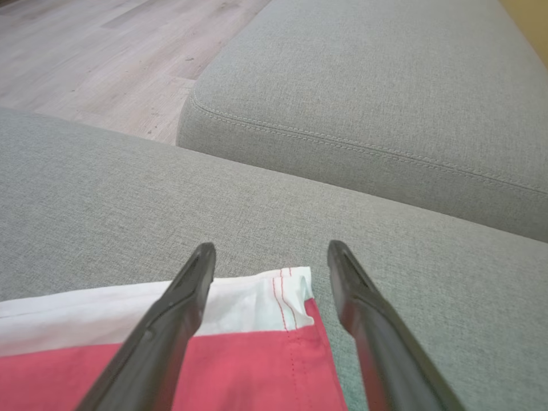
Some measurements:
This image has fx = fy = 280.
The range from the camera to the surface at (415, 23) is 48.1 cm.
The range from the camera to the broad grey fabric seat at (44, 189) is 20.3 cm.
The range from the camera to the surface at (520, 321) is 16.0 cm.
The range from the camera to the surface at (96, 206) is 19.5 cm.
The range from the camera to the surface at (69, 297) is 13.6 cm.
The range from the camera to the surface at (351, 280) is 8.7 cm.
